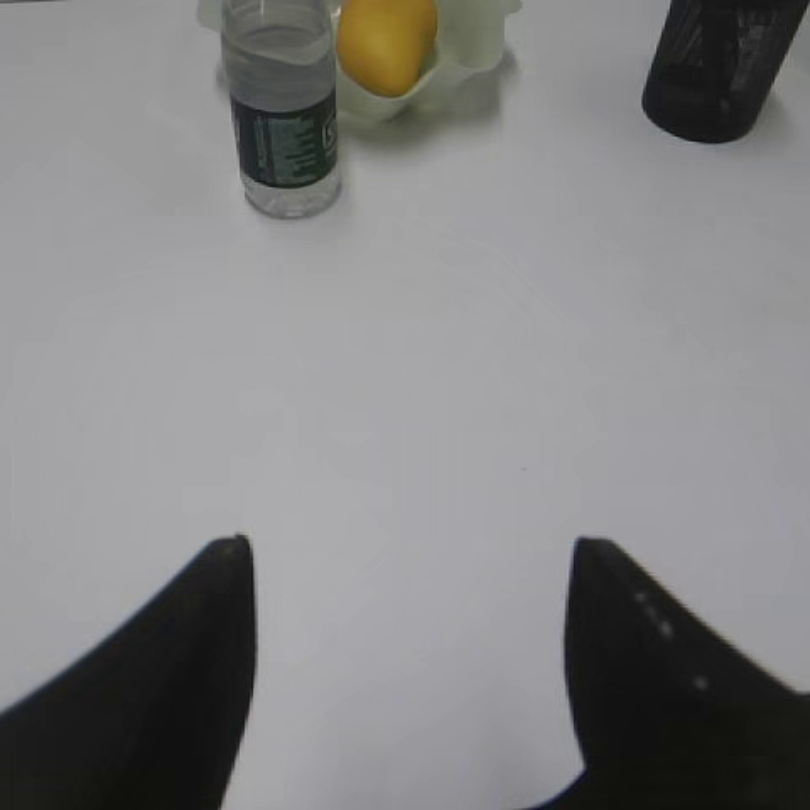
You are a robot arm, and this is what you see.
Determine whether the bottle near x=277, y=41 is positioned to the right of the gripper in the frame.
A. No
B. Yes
A
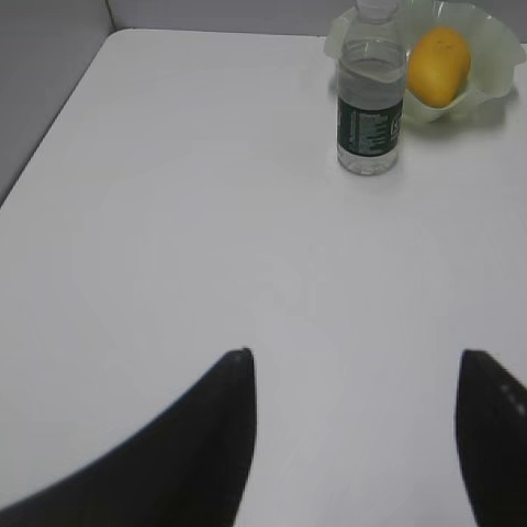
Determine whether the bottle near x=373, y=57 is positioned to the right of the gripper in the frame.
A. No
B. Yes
B
